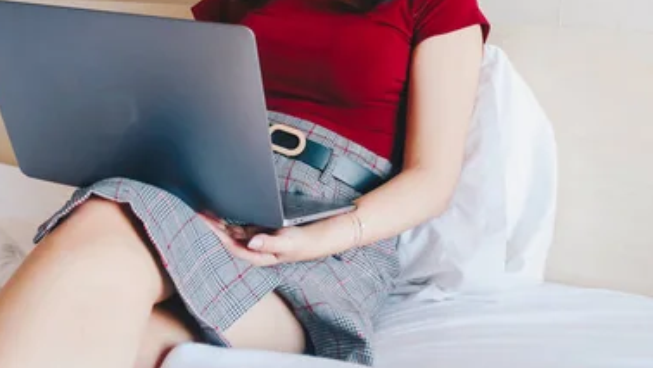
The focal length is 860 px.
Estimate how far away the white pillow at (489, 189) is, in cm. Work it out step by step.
Edge pixels: (507, 55), (402, 295)
Real size ≈ 34.7 cm
Apparent size = √((507 - 402)² + (295 - 55)²) = 262 px
Distance = focal length × real size / apparent size = 860 × 34.7 / 262 = 113.9 cm
